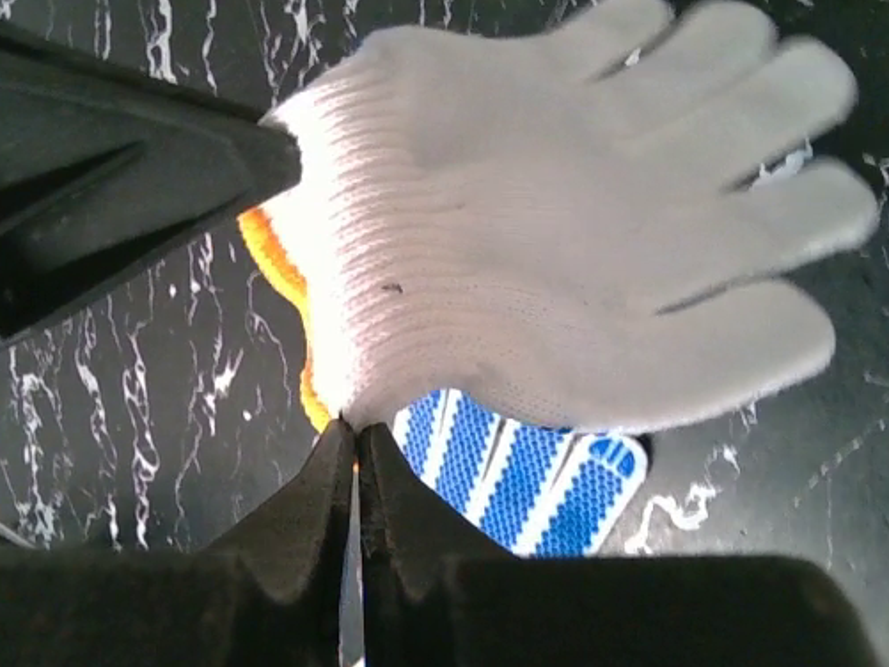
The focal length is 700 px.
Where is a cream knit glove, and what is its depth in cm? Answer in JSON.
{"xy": [522, 226], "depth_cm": 16.6}
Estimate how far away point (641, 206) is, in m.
0.181
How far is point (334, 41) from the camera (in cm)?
32.8
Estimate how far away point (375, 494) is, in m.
0.101
